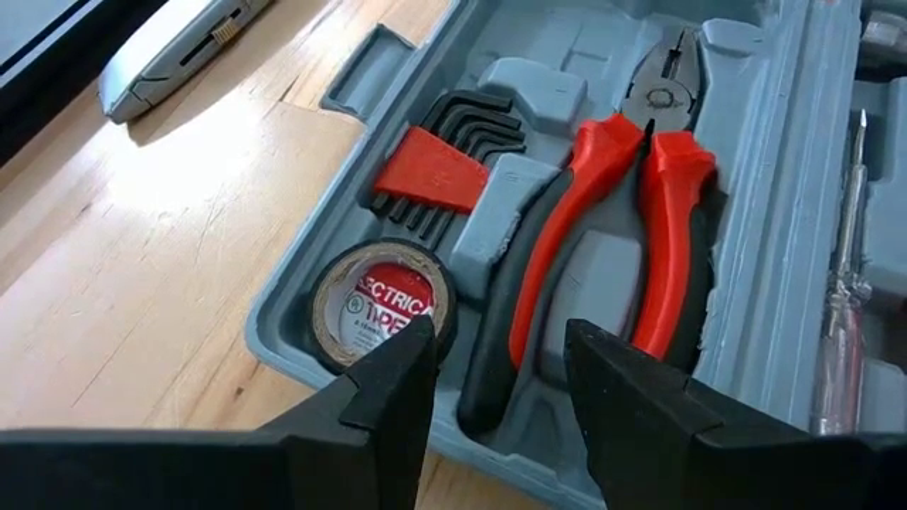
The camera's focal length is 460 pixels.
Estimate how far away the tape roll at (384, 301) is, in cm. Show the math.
True size ~ 4.1 cm
Edge pixels: (310, 320), (445, 276)
Size in the image = sqrt((445 - 310)**2 + (320 - 276)**2) = 142 px
Depth = focal length * true size / size in the image = 460 * 4.1 / 142 = 13.3 cm
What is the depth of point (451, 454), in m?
0.113
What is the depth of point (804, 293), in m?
0.117
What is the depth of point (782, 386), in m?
0.108
